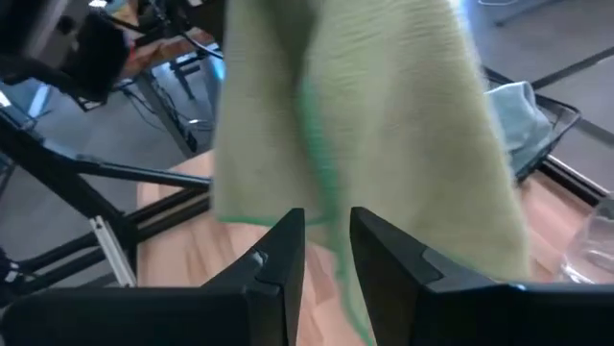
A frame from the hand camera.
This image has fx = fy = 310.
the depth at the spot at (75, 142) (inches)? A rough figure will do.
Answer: 103
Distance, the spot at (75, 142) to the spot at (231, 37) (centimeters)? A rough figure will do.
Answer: 314
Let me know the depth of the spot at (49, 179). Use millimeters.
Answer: 504
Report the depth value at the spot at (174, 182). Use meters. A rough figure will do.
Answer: 0.59
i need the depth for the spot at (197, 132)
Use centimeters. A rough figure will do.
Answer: 202
